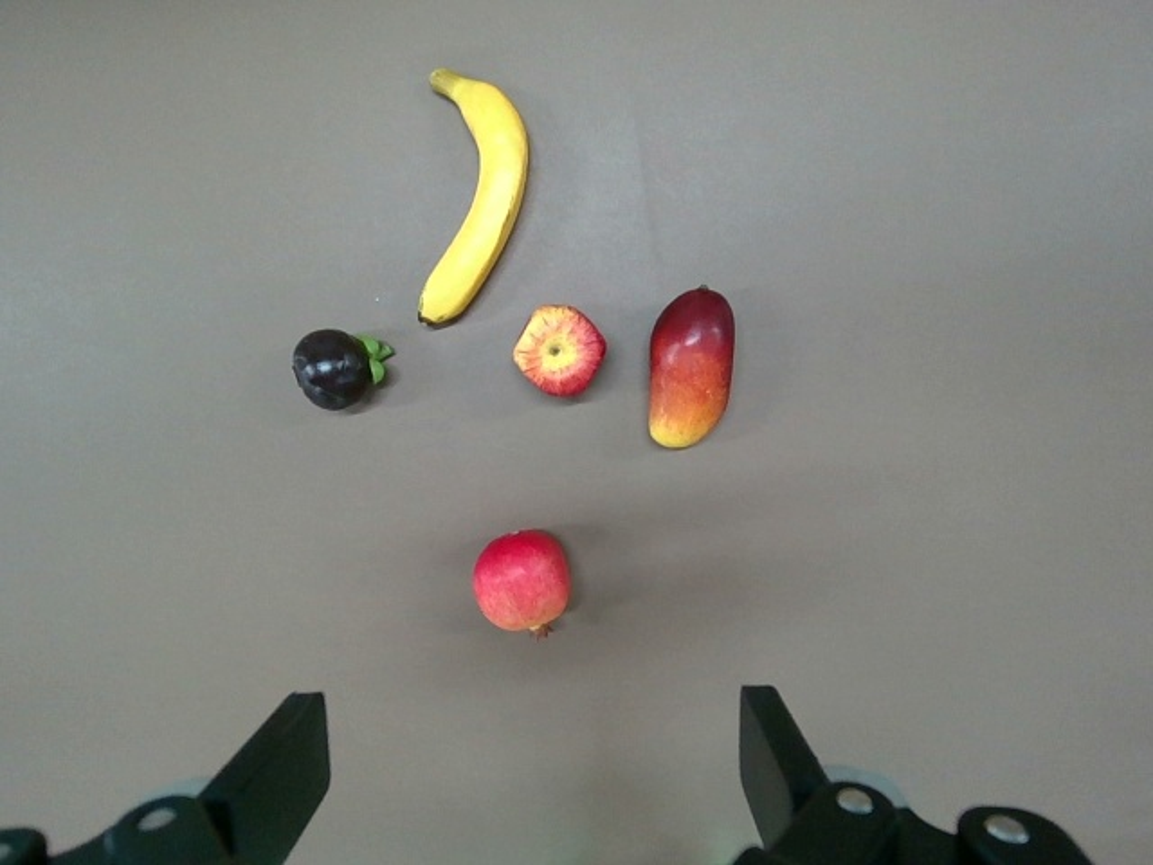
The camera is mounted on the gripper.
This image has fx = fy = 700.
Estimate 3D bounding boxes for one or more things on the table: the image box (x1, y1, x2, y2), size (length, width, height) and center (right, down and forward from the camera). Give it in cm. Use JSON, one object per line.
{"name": "yellow banana", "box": [418, 68, 528, 326], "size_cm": [18.9, 7.5, 2.5], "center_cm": [-7.8, -17.8, 54.1]}
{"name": "red pomegranate", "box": [474, 528, 571, 640], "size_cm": [7.5, 7.3, 6.7], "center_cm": [-4.2, 11.2, 56.5]}

